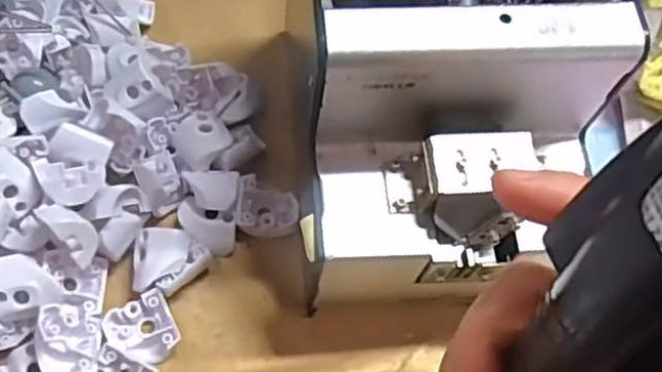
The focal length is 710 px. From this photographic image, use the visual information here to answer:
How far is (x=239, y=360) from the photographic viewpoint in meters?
0.35

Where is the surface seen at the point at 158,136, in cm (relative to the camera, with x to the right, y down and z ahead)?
(-9.6, -2.7, 38.7)

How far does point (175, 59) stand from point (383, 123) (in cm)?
15.6

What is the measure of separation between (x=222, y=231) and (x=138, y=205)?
4.5 cm

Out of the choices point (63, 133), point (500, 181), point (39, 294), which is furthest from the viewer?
point (63, 133)

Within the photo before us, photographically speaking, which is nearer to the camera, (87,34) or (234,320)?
(234,320)

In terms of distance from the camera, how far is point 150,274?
0.34 meters

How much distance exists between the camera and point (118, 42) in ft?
1.33

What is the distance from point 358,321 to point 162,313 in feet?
0.32

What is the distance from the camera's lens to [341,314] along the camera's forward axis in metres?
0.36

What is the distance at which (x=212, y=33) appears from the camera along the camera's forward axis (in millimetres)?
443

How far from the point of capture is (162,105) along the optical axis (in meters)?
0.38

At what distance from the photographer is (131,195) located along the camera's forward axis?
34.8 cm

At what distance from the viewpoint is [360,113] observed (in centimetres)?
32.6

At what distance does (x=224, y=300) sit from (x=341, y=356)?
0.07m

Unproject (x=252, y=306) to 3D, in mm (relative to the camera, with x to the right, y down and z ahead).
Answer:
(-41, 62, 363)

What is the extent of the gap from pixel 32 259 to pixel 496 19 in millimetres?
240

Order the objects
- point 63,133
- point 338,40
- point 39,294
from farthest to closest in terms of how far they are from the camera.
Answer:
point 63,133 > point 39,294 > point 338,40

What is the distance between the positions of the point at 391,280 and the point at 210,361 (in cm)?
10.0

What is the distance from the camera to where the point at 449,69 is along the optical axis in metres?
0.28

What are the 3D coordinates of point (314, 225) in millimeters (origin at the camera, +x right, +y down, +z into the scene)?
(-7, 17, 301)

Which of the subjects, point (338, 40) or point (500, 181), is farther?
point (338, 40)
